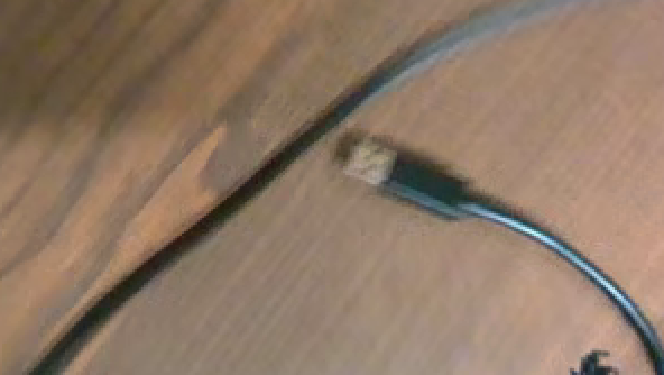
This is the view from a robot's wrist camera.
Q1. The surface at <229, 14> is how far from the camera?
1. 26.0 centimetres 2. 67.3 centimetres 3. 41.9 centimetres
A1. 1

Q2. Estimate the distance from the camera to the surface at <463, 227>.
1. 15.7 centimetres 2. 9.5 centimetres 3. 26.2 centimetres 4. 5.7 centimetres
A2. 3

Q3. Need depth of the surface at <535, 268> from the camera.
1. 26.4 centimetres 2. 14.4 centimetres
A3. 1

